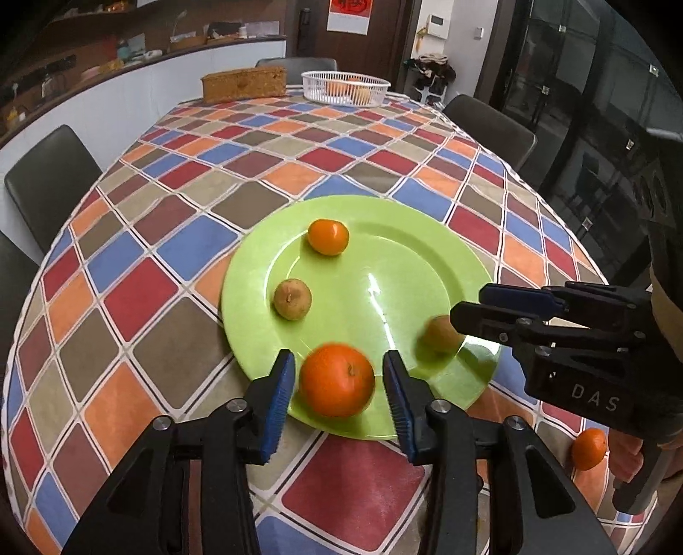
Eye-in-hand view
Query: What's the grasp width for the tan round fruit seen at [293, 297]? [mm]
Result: roughly 26 mm
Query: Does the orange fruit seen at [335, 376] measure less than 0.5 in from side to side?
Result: no
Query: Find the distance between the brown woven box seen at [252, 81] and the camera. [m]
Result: roughly 0.55 m
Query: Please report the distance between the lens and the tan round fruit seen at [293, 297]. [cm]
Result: roughly 17 cm
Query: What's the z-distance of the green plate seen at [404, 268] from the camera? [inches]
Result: roughly 9 in
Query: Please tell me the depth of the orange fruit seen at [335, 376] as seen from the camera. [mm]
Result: roughly 102 mm
